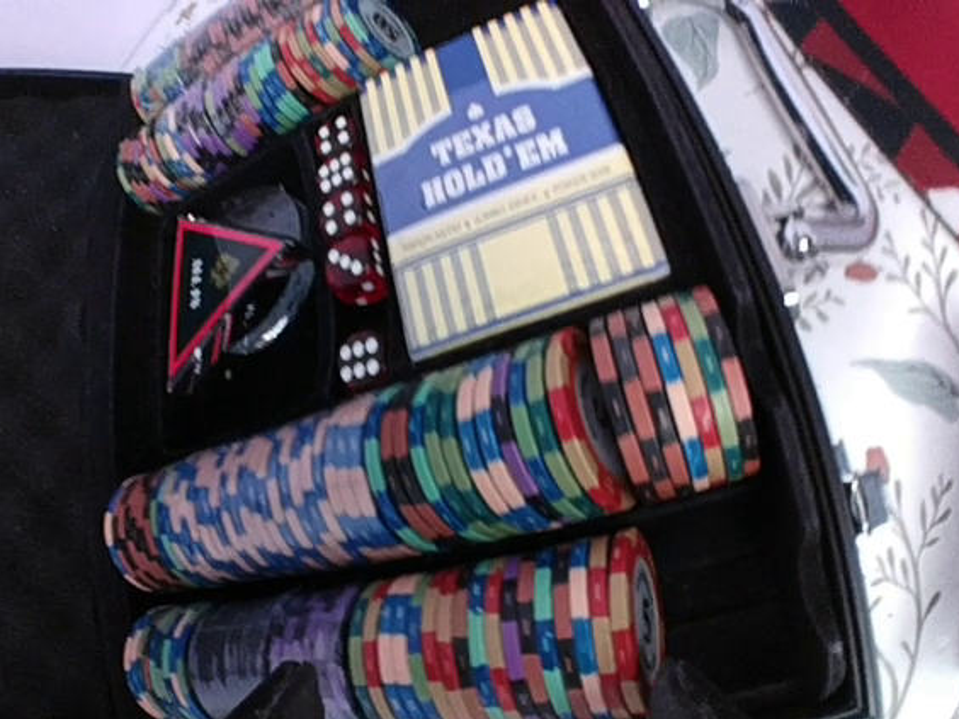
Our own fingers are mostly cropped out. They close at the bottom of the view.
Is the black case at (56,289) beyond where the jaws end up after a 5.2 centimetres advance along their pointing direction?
yes
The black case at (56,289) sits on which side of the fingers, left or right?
Left, judging by the image.
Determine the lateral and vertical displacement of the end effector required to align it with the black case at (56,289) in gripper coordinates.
Move 17.1 centimetres to the left and 4.8 centimetres up.
